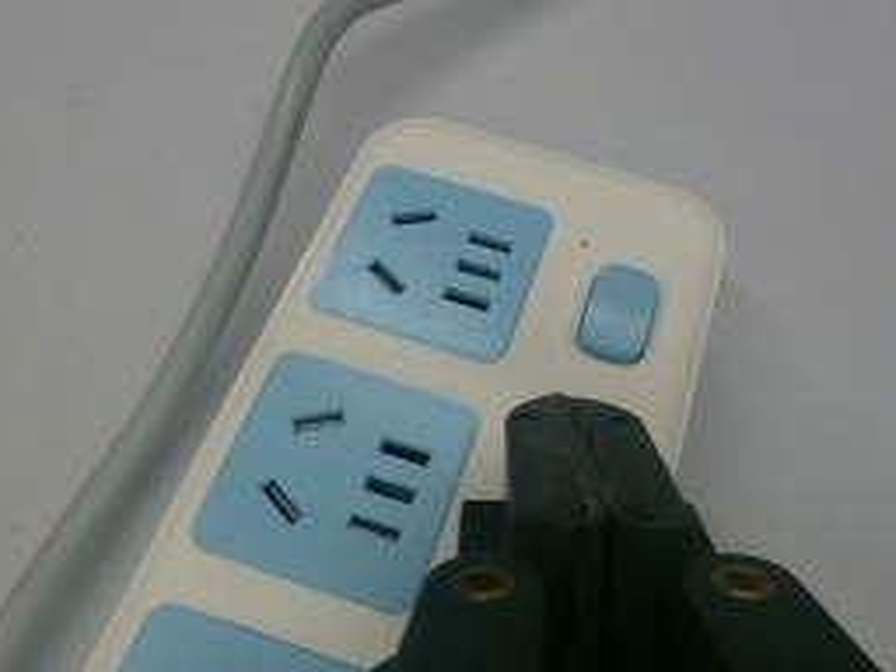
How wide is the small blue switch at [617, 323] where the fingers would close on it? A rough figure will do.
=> The small blue switch at [617, 323]: about 1 centimeter.
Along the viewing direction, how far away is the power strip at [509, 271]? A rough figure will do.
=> Depth: 13 centimeters.
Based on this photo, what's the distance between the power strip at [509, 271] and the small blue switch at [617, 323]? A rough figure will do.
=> Around 2 centimeters.
